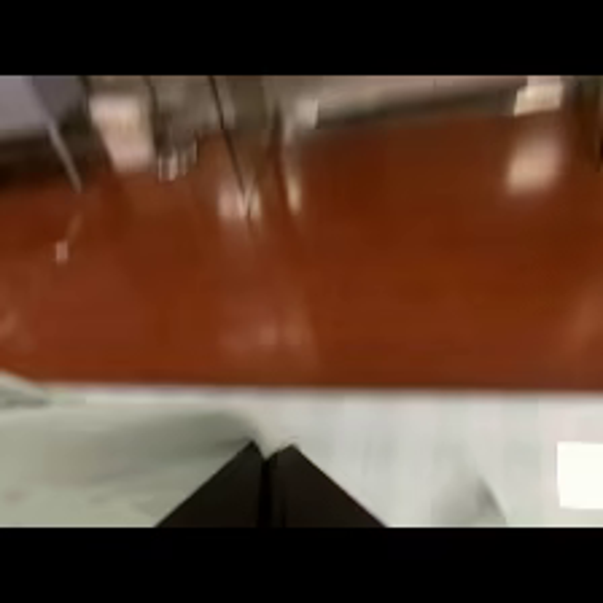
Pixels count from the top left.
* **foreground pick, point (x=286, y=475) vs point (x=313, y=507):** point (x=313, y=507)
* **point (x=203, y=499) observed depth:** 145mm
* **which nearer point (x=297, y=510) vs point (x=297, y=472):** point (x=297, y=510)
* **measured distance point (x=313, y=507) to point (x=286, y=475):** 23mm
